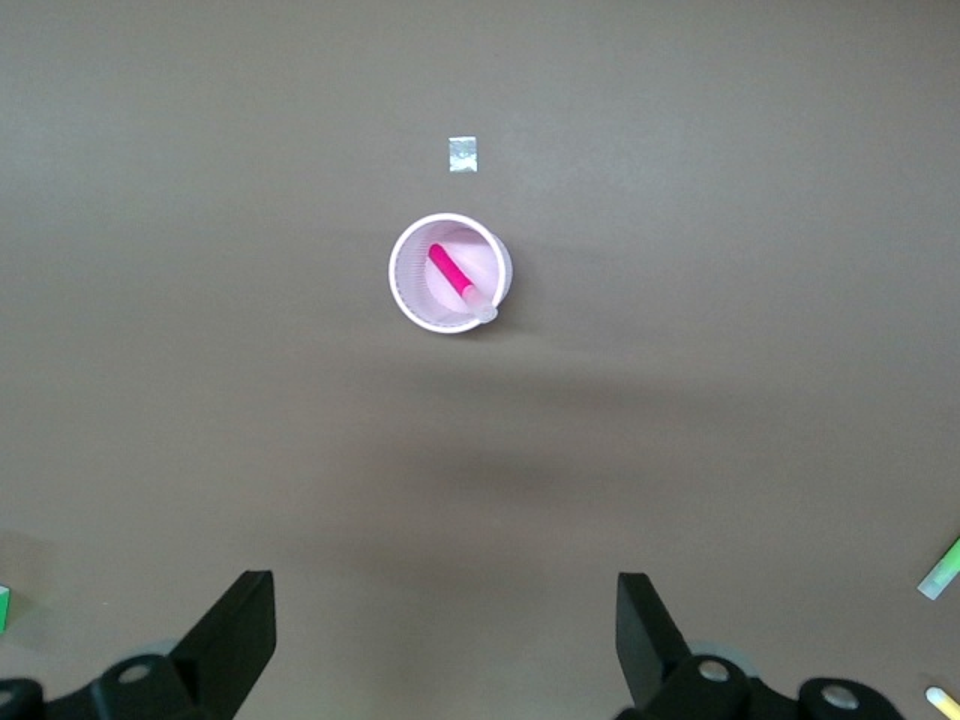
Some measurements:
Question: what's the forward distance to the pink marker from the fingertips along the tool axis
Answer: around 31.2 centimetres

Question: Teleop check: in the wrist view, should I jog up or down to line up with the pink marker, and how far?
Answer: up 10.1 centimetres

